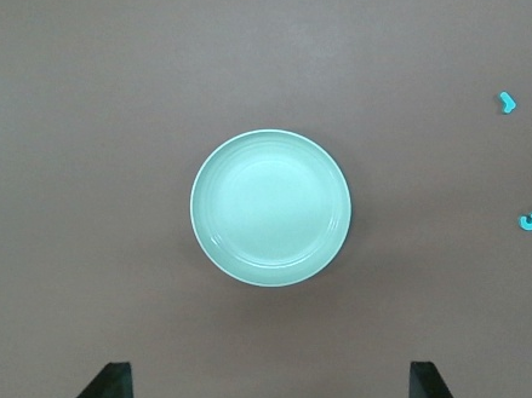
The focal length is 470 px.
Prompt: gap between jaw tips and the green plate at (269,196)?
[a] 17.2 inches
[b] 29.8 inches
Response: a

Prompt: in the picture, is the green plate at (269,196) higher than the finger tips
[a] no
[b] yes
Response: b

